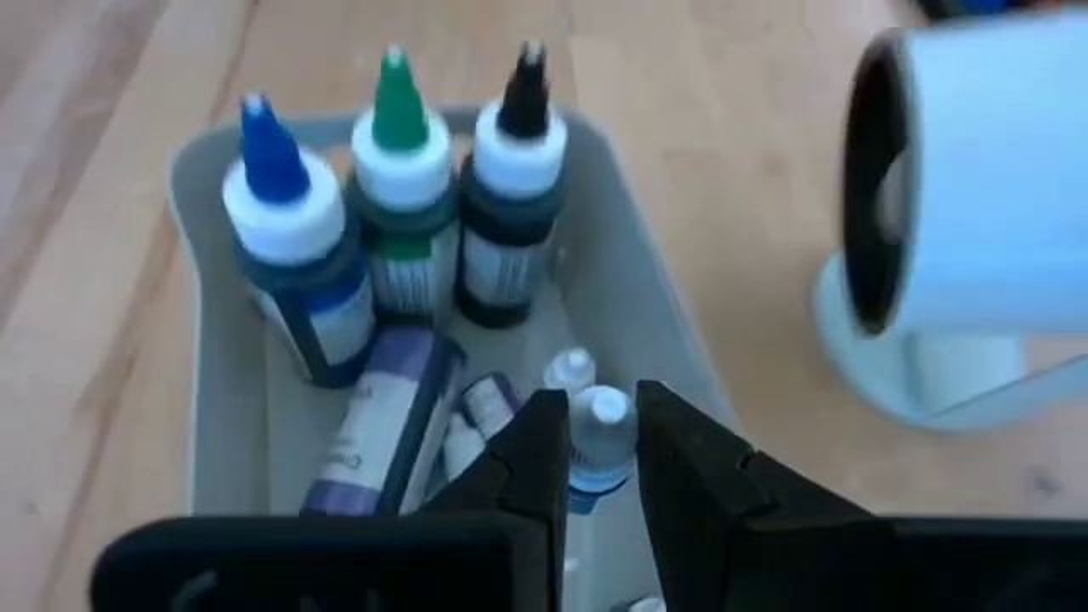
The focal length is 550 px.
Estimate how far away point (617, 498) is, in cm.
20.6
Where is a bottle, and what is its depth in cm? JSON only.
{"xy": [296, 235], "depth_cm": 13.6}
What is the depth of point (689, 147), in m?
0.320
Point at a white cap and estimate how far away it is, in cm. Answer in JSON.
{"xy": [515, 164], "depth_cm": 15.9}
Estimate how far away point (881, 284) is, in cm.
20.3
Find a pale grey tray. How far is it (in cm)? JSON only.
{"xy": [266, 419], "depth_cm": 20.3}
